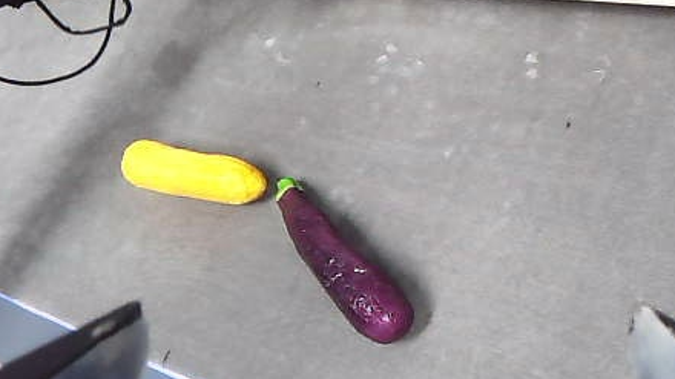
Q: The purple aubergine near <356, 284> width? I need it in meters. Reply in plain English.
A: The purple aubergine near <356, 284> has a width of 0.031 m.
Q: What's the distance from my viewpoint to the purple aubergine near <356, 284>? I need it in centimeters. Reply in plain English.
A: From where the picture was taken, the purple aubergine near <356, 284> is about 43.7 cm away.
